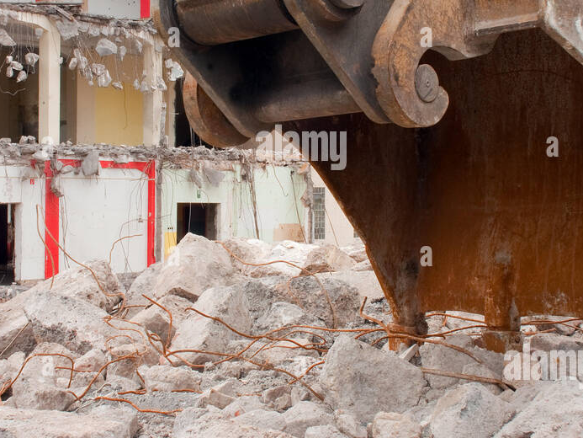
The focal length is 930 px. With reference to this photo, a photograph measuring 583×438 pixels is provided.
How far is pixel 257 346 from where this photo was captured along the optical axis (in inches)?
215

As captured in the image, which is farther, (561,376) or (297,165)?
(297,165)

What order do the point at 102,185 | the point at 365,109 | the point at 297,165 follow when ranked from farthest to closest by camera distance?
1. the point at 297,165
2. the point at 102,185
3. the point at 365,109

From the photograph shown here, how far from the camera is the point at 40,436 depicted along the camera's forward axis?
364 cm

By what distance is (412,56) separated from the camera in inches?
117

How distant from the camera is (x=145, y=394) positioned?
4.61 m

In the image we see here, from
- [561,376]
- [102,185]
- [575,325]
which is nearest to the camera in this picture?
[561,376]

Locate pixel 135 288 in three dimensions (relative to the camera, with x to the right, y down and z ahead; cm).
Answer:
(-132, 58, 786)

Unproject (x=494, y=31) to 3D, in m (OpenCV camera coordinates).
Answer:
(0.68, -0.63, 3.10)

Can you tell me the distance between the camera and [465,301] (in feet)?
15.6

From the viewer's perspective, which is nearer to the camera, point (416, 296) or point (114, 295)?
point (416, 296)

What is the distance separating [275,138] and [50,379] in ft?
64.6

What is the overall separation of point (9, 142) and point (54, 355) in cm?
1582

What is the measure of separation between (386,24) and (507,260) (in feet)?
6.71

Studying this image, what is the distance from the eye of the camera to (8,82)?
27.9 m

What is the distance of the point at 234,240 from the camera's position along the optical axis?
11712 millimetres

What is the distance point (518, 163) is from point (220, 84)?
1851 mm

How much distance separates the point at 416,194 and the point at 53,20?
19.6 metres

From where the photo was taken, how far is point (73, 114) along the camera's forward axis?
2632 centimetres

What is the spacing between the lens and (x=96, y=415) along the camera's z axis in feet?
13.5

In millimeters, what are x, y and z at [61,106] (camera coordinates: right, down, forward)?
(-6668, -3266, 26896)

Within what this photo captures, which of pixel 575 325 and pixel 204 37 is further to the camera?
pixel 575 325

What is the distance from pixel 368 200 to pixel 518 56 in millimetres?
1030
